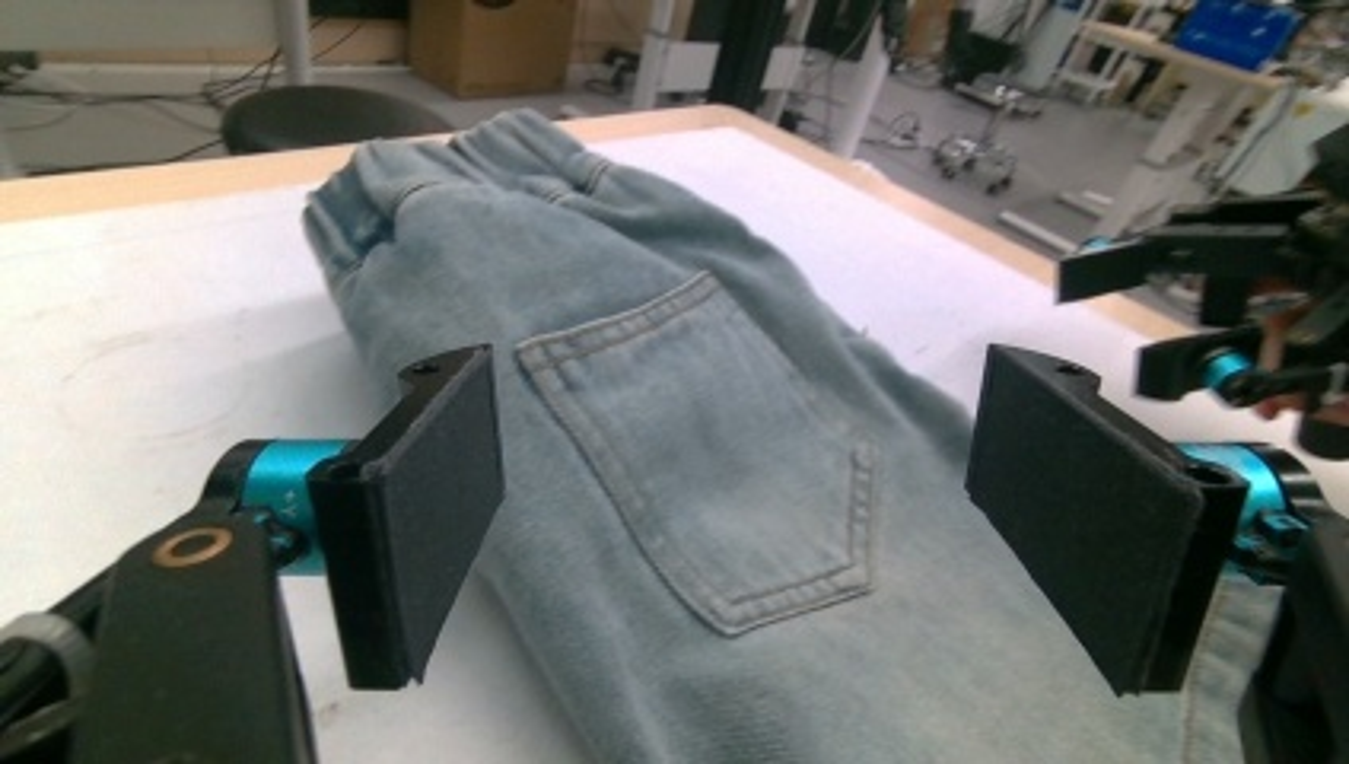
The true width of the back pocket at pixel (733, 469) is 10.5 centimetres.
The distance from the camera to the denim at pixel (774, 603) is 19.4 centimetres.
The picture puts the back pocket at pixel (733, 469) at a depth of 21.3 centimetres.
